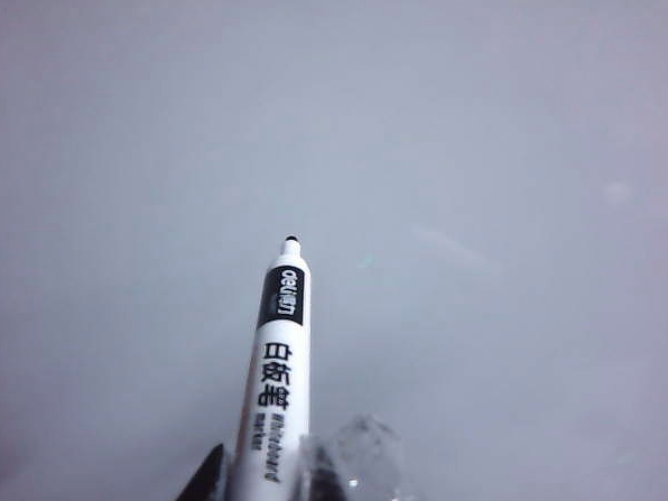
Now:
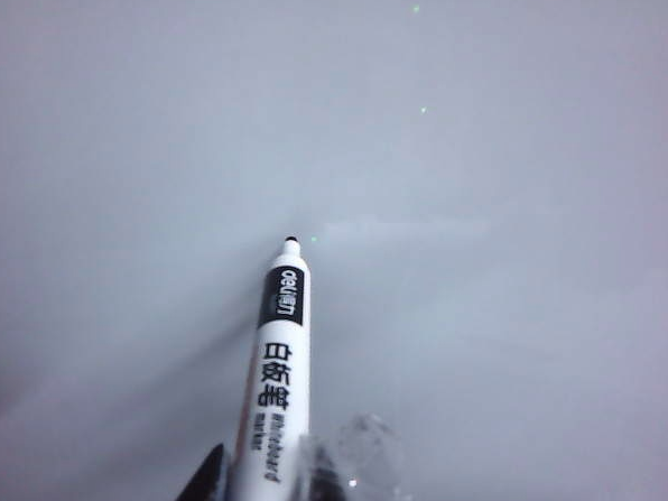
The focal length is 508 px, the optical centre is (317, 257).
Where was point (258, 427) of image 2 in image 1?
on the gripper
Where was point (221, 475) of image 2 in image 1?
on the gripper
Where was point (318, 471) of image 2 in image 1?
on the gripper
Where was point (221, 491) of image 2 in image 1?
on the gripper
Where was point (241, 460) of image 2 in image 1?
on the gripper
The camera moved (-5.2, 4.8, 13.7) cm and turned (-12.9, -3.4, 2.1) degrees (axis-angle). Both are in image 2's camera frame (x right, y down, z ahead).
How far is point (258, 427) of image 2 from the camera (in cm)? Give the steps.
Same point in image 1: it moves with the camera, so can't triangulate
Estimated depth: about 9.7 cm
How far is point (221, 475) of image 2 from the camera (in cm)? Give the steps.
Same point in image 1: it moves with the camera, so can't triangulate
Estimated depth: about 8.5 cm
